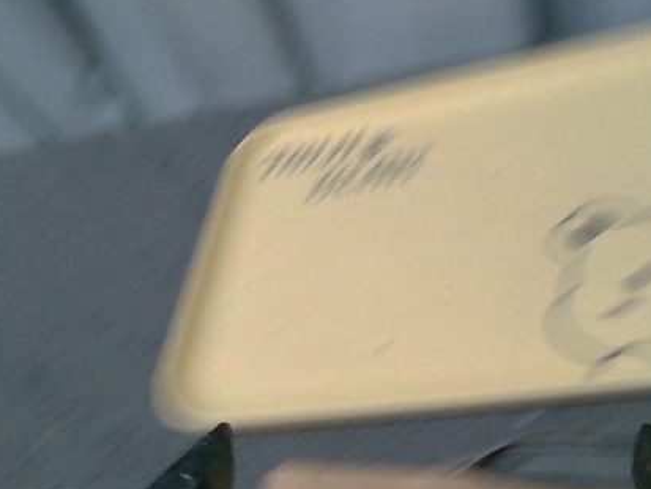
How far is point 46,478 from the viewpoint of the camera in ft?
1.046

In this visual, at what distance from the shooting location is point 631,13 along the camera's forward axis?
0.388 m

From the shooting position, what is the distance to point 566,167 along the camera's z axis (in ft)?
1.073

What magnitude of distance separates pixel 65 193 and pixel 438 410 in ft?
1.145

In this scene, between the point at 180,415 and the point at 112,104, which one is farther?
the point at 112,104

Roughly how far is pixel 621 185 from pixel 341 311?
0.506 feet

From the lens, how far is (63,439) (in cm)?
33.3

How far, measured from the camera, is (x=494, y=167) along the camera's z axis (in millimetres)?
348

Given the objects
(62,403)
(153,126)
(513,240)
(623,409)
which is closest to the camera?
(623,409)

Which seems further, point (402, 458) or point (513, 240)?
point (513, 240)

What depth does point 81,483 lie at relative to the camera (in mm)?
308

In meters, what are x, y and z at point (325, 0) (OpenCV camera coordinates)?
(0.001, -0.156, 0.420)

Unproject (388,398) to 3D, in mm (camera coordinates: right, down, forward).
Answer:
(29, 70, 279)

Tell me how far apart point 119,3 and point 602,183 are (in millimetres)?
341

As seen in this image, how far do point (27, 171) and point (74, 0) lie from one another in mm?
146

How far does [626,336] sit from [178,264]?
254mm

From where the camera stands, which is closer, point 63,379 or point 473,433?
point 473,433

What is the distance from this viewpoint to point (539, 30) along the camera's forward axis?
40.5 centimetres

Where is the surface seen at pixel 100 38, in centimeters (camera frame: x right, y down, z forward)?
(-16.2, -14.8, 48.0)

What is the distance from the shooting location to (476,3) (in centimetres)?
40.0

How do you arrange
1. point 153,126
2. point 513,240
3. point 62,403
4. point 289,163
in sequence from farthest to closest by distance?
point 153,126 → point 289,163 → point 62,403 → point 513,240

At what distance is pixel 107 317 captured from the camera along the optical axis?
1.250 feet

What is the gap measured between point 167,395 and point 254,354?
49mm
